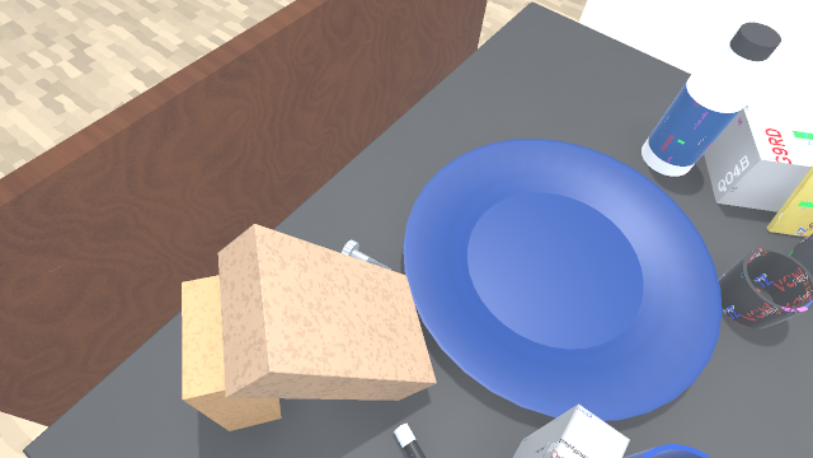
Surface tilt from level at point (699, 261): 13 deg
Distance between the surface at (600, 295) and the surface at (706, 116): 7.0 in
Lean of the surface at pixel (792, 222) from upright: 18 deg
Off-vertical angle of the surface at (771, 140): 90 deg
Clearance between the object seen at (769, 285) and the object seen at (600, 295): 0.2 in
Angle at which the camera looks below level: 57 deg
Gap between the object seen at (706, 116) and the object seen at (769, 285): 4.2 in
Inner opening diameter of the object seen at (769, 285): 1.9 in
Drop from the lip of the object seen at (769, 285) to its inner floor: 1.5 in
